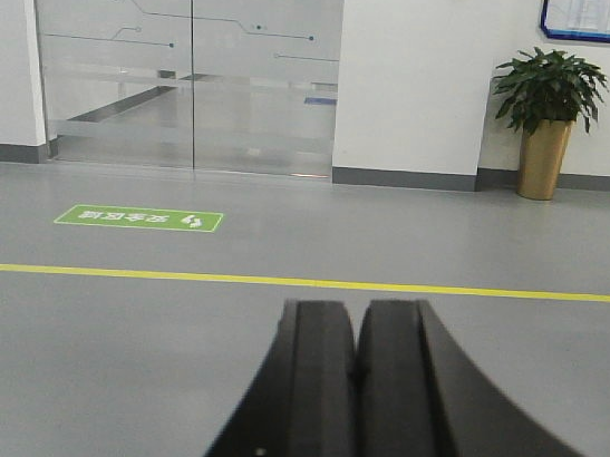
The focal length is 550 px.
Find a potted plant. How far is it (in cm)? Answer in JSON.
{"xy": [551, 88], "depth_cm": 339.6}
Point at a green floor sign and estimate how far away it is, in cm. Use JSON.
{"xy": [83, 214], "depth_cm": 277.1}
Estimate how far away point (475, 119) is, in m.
3.622
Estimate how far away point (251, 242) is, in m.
2.585
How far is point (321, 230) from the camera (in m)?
2.811
